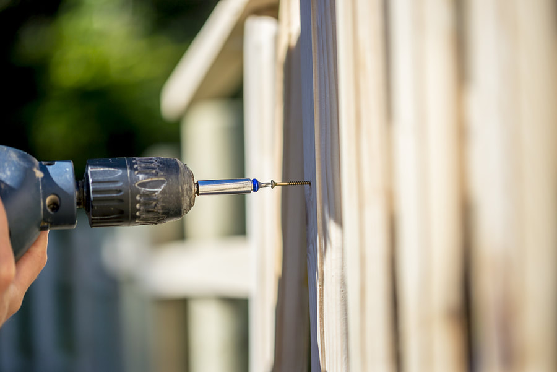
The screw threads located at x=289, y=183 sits 0.455 m from the camera.
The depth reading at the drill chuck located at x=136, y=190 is 0.433 m.
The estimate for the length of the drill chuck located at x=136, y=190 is 0.060 m.
